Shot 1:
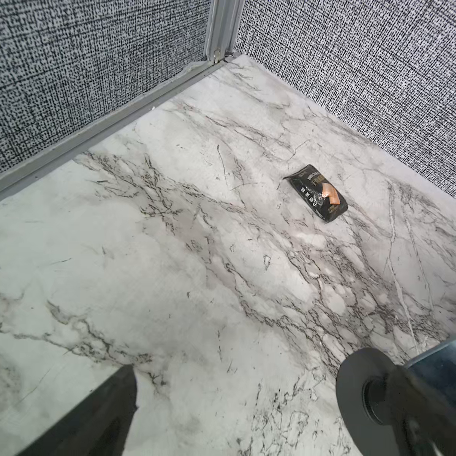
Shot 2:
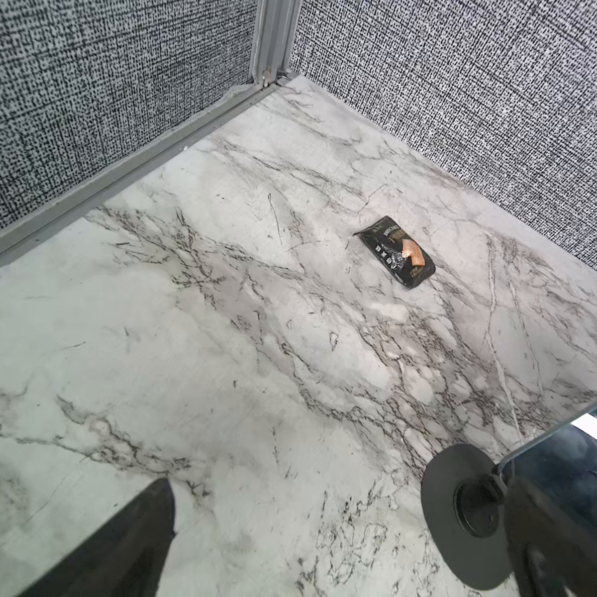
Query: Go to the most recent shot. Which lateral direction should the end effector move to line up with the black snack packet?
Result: right
